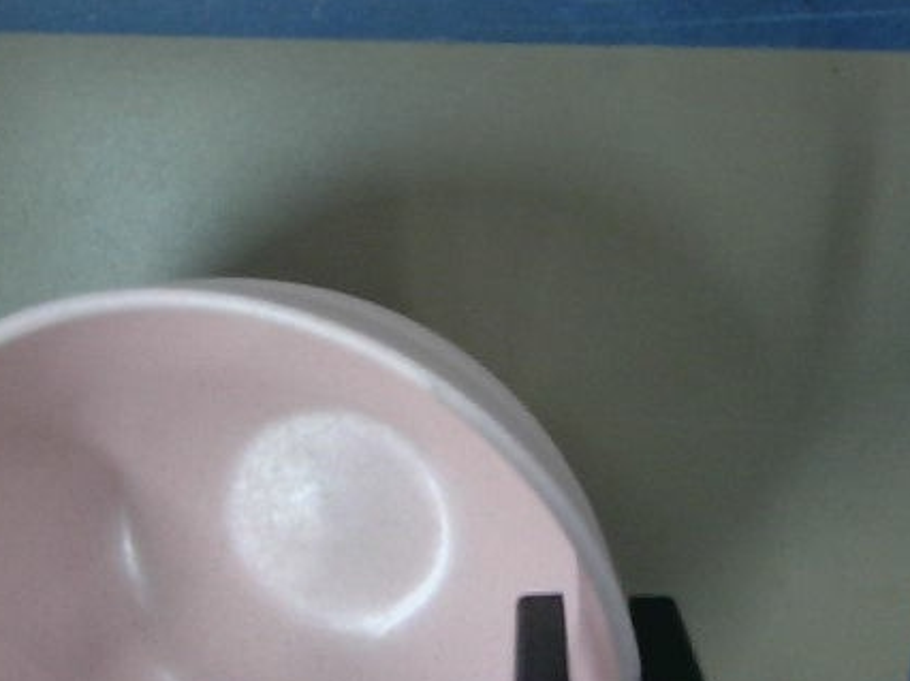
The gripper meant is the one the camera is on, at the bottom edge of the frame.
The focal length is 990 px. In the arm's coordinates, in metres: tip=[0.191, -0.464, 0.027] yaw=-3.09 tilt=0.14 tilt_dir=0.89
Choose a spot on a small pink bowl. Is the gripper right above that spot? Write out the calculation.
Small pink bowl: pixel (171, 536)
Going straight down, the gripper lands at: (595, 661)
Offset right in the image: about -0.078 m
Offset up in the image: about 0.012 m
Image right, in the arm's axes = (cos(yaw), sin(yaw)) = (cos(-3.09), sin(-3.09)) = (-0.999, -0.052)
Image up, in the arm's axes = (-sin(yaw), cos(yaw)) = (0.052, -0.999)
Move = offset right * image right + offset up * image up = -0.078 * (-0.999, -0.052) + 0.012 * (0.052, -0.999) = (0.079, -0.008) m
Goal = tip + move = (0.191, -0.464) + (0.079, -0.008) = (0.270, -0.472) m
Distance to move = sqrt(0.079^2 + (-0.008)^2) = 0.079 m
Lined up (within 0.02 m)? 0.079 >= 0.02, so no
